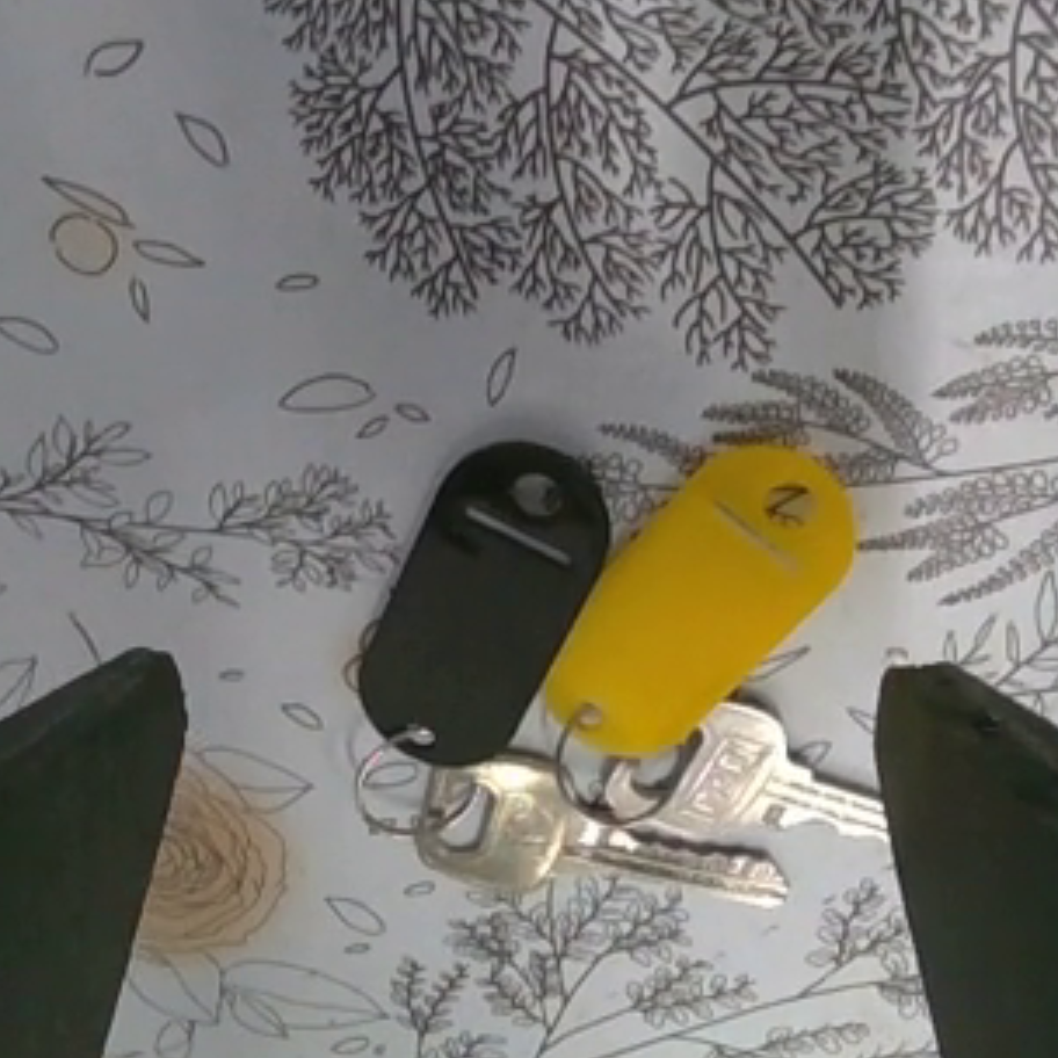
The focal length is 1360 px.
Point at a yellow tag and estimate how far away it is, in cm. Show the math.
Location: (749, 544)
Edges: (572, 724), (828, 468)
Apparent span = sqrt((828 - 572)^2 + (724 - 468)^2) = 362 px
Real span ≈ 4.7 cm
Distance = focal length * real span / apparent span = 1360 * 4.7 / 362 = 17.7 cm
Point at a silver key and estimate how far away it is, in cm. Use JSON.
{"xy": [743, 774], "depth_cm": 18.2}
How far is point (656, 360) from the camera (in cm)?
15.6
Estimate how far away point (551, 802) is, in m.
0.187
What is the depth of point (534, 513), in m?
0.164
